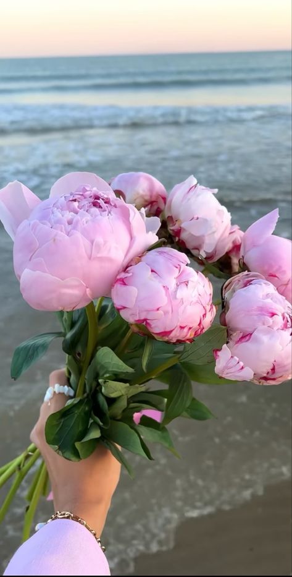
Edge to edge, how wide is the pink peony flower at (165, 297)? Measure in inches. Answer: 3.2
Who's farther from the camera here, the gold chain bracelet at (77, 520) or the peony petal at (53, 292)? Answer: gold chain bracelet
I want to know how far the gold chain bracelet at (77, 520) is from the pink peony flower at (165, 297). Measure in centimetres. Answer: 31.6
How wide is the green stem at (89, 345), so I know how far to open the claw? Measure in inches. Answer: 0.3
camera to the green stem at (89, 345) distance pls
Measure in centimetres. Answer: 77.6
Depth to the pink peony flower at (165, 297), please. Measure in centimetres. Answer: 59.0
